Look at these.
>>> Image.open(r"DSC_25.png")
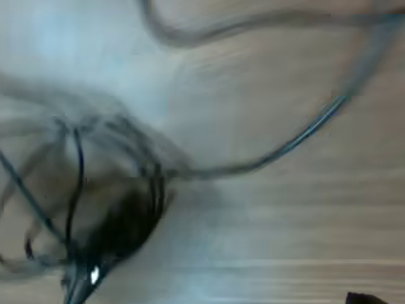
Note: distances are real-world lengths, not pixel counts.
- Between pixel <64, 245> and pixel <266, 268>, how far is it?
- 16.0 centimetres or so.
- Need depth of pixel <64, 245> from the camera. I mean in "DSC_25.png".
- Depth: 31.7 centimetres.
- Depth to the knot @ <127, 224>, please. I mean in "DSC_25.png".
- Roughly 28.6 centimetres.
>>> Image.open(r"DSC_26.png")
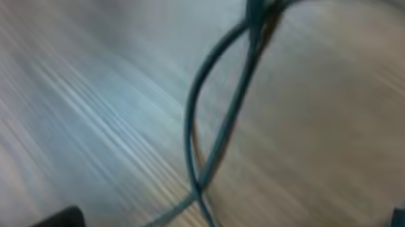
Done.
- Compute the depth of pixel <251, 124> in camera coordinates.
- About 18.8 centimetres.
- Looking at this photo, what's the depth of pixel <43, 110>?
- About 28.7 centimetres.
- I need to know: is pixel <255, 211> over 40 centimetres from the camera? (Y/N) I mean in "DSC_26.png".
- N
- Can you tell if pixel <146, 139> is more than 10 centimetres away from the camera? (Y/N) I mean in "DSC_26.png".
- Y
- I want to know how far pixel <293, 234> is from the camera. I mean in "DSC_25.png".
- Looks like 24.0 centimetres.
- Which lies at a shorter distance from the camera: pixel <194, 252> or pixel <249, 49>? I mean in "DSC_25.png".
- Pixel <249, 49> is closer.
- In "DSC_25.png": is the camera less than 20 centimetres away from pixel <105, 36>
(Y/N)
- N
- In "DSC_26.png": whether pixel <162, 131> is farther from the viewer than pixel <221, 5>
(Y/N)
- Y
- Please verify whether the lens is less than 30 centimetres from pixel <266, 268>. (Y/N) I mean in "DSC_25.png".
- Y
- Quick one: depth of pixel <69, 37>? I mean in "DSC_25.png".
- 26.4 centimetres or so.
